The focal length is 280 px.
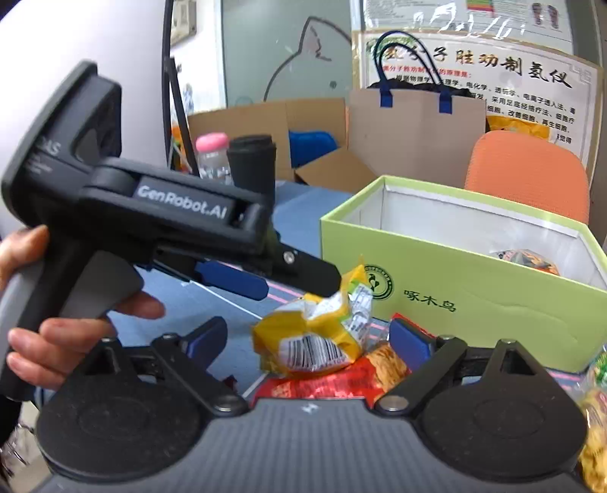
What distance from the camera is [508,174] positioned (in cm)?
54.3

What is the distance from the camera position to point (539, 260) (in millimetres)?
216

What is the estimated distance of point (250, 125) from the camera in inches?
23.16

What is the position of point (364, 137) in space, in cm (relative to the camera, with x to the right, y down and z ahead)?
(16.0, -36.2, 81.0)

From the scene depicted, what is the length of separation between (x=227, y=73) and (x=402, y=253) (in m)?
1.609

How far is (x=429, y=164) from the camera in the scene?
746 mm

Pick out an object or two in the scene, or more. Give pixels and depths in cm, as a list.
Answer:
- pink-capped bottle [213, 159]: 49.2 cm
- box [474, 303]: 19.0 cm

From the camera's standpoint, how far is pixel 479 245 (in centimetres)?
31.0

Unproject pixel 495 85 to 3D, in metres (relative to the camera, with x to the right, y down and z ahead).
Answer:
(0.624, -0.576, 0.683)

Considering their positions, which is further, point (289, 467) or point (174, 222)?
point (174, 222)

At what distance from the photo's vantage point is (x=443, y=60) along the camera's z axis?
2.440 feet

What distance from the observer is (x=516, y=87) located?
63.5 cm

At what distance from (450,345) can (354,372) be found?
0.249 feet

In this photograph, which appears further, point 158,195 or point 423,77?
point 423,77

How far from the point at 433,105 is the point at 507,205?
0.550 m

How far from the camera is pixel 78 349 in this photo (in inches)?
3.97

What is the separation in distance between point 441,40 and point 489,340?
1.018 m
